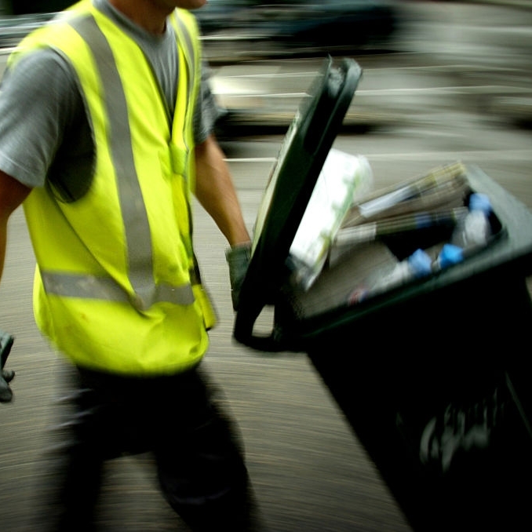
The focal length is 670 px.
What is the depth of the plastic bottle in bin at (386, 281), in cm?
122.4
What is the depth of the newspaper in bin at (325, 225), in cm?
134.2
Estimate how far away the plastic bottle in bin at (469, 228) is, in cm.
126.7
